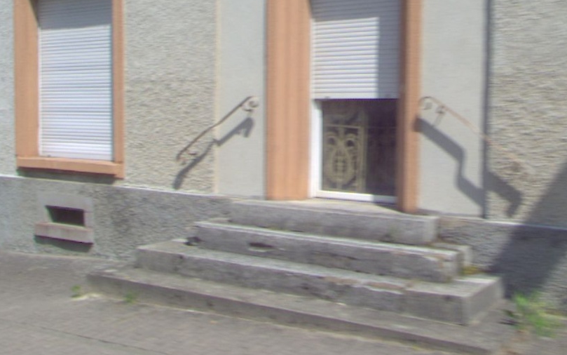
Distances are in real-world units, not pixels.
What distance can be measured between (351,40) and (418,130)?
46.0 inches

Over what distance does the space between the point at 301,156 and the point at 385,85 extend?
102 centimetres

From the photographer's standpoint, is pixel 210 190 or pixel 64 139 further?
pixel 64 139

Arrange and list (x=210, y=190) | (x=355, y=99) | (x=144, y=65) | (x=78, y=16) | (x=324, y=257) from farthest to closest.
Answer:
(x=78, y=16) > (x=144, y=65) > (x=210, y=190) > (x=355, y=99) > (x=324, y=257)

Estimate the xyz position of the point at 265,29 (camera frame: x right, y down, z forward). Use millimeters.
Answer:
(-150, -1317, 6336)

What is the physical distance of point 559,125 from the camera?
4.79 meters

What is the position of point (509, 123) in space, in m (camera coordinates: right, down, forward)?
(1.70, -0.39, 5.01)

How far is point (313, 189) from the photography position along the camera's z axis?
6.52 meters

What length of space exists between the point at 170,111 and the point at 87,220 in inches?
63.0

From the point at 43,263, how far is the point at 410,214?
4201 millimetres

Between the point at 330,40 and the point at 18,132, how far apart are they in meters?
4.23

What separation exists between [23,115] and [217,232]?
368 cm

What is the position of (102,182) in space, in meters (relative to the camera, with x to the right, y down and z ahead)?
(-1.95, 0.04, 7.70)

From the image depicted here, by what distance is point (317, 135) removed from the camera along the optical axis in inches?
256

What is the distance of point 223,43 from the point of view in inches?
262

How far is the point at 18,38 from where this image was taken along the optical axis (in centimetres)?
835

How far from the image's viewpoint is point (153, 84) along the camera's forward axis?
23.7 feet

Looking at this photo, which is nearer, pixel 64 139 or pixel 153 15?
pixel 153 15

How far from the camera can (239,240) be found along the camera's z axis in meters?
5.87

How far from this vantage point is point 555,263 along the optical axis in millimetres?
4829

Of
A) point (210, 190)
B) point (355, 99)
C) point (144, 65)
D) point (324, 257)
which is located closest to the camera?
point (324, 257)

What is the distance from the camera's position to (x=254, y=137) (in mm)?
6516

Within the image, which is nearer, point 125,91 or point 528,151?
point 528,151
